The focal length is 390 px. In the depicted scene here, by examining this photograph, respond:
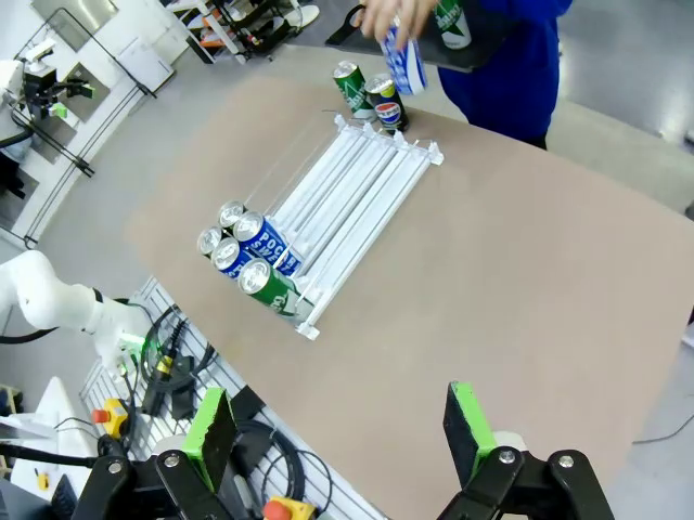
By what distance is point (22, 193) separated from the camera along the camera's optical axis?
3109mm

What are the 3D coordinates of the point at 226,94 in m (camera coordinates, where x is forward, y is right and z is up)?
(2.805, -0.959, 1.377)

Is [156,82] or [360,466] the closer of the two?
[360,466]

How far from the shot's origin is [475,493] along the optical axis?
7.9 centimetres

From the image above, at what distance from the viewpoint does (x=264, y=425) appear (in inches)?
28.48

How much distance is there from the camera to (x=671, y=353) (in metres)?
0.388

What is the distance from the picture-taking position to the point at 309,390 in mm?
574

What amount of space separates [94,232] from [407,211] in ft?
10.218

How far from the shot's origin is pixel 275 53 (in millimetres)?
2784

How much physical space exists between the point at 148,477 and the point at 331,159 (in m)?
0.710

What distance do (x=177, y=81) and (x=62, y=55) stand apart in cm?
134.8

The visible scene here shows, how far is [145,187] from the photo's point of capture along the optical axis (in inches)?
107.04

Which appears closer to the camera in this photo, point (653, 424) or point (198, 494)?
point (198, 494)

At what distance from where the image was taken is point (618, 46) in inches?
63.32

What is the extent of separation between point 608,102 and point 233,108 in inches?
67.90

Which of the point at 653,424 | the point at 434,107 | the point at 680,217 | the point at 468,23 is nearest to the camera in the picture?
the point at 680,217

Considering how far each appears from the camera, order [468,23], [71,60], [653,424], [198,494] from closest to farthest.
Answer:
[198,494] < [468,23] < [653,424] < [71,60]

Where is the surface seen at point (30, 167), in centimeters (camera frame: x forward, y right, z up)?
(309.0, -333.1, 107.4)

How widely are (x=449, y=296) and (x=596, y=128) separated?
1.552m

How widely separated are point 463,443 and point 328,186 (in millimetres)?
643

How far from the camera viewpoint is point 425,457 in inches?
18.51

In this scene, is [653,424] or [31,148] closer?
[653,424]

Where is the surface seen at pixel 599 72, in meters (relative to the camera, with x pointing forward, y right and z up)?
(1.602, 1.329, 1.046)
